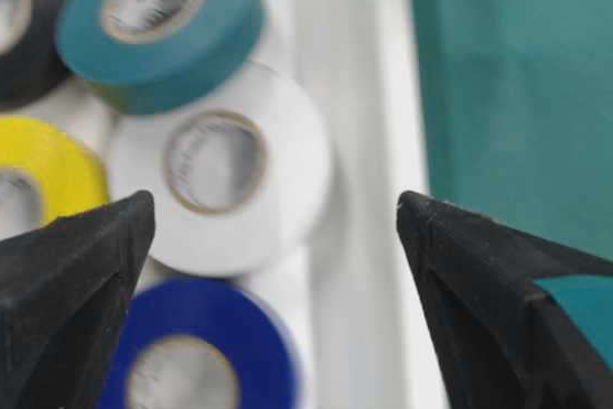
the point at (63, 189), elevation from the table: 0.02 m
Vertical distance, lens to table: 0.25 m
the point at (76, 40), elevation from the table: 0.03 m
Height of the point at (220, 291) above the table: 0.02 m
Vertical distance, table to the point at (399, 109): 0.04 m
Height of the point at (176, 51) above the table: 0.04 m
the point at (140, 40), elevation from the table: 0.04 m
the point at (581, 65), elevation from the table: 0.00 m
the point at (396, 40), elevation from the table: 0.04 m
